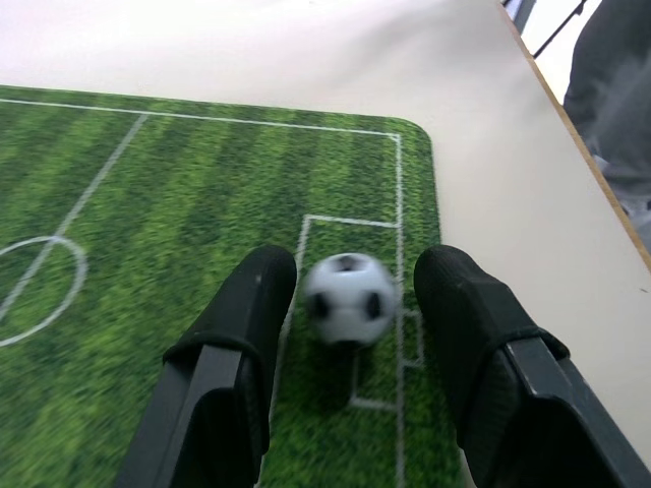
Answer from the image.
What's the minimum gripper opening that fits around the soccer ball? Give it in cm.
2 centimetres
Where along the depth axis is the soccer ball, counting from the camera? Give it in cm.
9 centimetres
